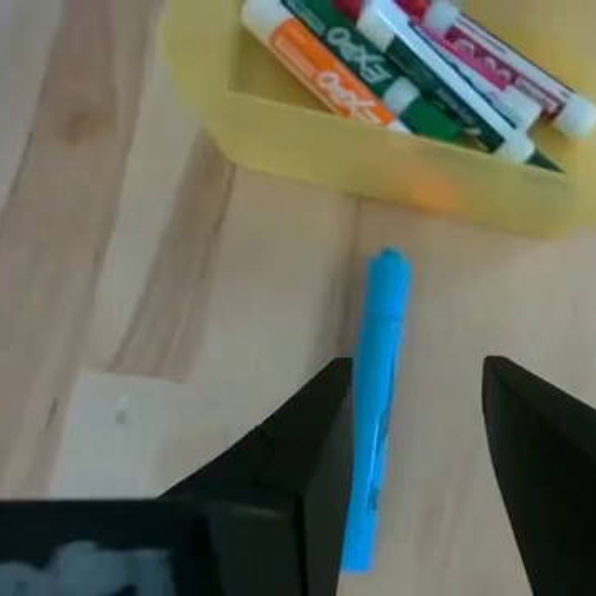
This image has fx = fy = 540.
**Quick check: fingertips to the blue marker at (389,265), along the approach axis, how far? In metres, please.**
0.116 metres.

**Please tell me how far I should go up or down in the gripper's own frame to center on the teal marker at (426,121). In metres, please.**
Up by 0.045 metres.

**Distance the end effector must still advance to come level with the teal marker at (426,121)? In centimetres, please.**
14.7 centimetres.

